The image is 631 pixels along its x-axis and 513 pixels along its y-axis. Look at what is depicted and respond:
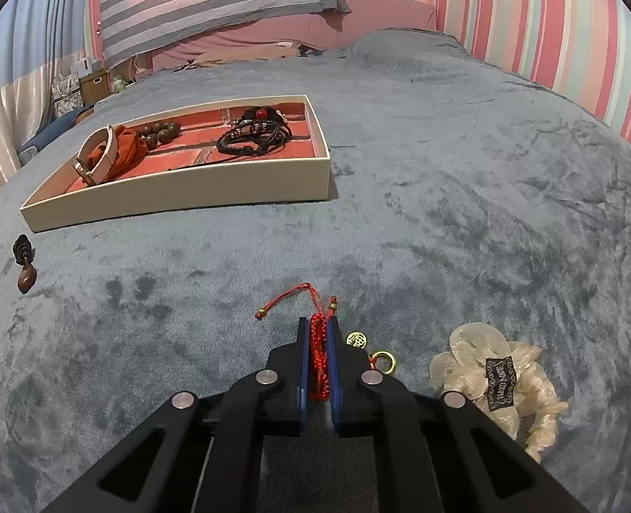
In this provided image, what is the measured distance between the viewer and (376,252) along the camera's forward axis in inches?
6.35

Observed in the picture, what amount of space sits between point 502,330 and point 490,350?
3.1 cm

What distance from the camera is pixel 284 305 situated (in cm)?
13.6

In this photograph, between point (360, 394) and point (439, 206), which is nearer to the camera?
point (360, 394)

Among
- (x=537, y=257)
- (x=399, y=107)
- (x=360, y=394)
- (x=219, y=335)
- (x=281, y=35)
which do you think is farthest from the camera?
(x=281, y=35)

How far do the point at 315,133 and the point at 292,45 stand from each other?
1631mm

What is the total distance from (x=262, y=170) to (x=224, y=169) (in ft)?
0.087

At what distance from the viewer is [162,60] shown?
1.271 metres

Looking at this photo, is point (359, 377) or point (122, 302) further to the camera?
point (122, 302)

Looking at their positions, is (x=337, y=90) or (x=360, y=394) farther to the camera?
(x=337, y=90)

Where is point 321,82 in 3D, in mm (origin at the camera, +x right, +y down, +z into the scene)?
(15, -444, 582)

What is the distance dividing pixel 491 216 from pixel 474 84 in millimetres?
453

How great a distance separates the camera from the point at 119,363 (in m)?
0.104

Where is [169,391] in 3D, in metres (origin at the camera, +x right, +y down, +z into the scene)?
(-0.068, 0.063, 0.100)

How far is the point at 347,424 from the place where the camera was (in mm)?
64

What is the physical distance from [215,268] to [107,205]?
127 millimetres

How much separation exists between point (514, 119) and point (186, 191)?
1.533 feet

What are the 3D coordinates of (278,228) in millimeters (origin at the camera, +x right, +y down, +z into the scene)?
(-24, -19, 177)

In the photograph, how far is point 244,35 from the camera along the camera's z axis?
1260 millimetres

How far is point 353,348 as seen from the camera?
0.316 feet

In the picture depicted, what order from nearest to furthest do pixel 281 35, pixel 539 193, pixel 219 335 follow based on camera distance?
pixel 219 335
pixel 539 193
pixel 281 35

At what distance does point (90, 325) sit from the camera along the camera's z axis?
0.113 m

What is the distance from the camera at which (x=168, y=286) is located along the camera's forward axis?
0.460 ft
